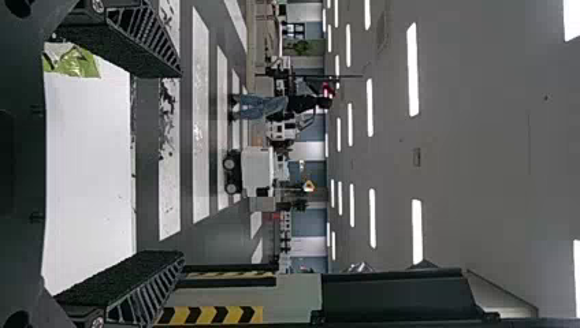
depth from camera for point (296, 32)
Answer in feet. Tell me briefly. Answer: Depth: 45.5 ft.
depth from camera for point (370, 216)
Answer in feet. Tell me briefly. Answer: Depth: 21.9 ft.
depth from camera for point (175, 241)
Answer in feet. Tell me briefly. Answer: Depth: 8.5 ft.
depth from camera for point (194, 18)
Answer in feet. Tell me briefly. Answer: Depth: 10.3 ft.
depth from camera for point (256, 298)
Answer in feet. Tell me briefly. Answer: Depth: 7.7 ft.
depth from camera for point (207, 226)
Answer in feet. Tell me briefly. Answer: Depth: 11.4 ft.
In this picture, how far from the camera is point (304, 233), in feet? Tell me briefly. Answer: I'd estimate 47.8 ft.
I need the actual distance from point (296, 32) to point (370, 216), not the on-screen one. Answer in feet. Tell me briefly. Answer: They're about 34.2 ft apart.
